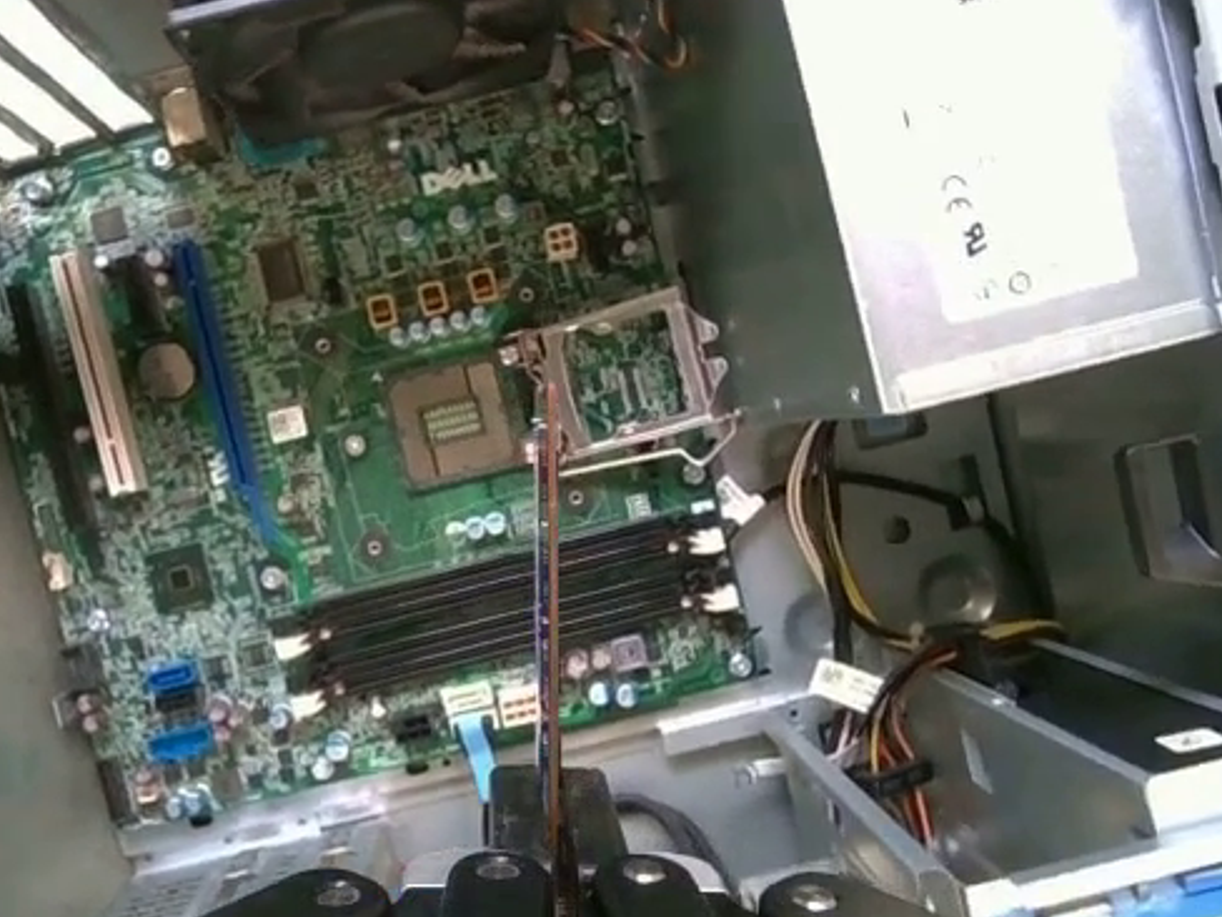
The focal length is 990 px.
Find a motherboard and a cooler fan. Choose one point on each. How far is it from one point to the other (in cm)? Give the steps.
Motherboard: pixel (269, 359), depth: about 35.6 cm
Cooler fan: pixel (369, 1), depth: about 22.8 cm
Difference across the image: about 8.3 cm
Depth difference = 35.6 - 22.8 = 12.8 cm
Total distance = sqrt(difference across the image^2 + depth difference^2) = sqrt(8.3^2 + 12.8^2) = 15.3 cm
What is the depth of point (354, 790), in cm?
37.5
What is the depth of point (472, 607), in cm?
35.5
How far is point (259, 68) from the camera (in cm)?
24.8
